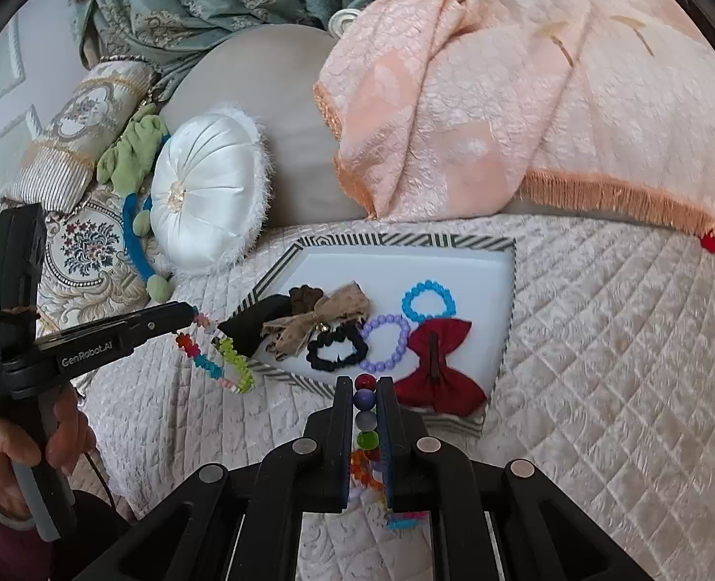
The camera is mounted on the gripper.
Input: Estimate the distance between the camera and the surface at (316, 226). In mm, please. Roughly is fine. Number only.
Output: 633
Input: Am I right that the surface at (409, 84) is closer to the camera than the surface at (161, 452), or not? Answer yes or no.
Output: No.
Input: If I'm looking through this camera, how far away is the surface at (482, 312) in mm? Roughly is fine. Number only.
Output: 297
Input: Depth reading at the surface at (309, 546) in mm? Roughly is fine. Number only.
Output: 169
Input: Kindly provide the distance between the surface at (161, 452) and the surface at (457, 81). In mm, please. Roughly is fine. Number only.
Output: 644
Input: Check whether the distance from the camera to the surface at (575, 141) is below 200 mm. Answer yes or no.
Output: No.
Input: Under 580 mm from the camera, the surface at (457, 81)? Answer yes or no.
Output: Yes.
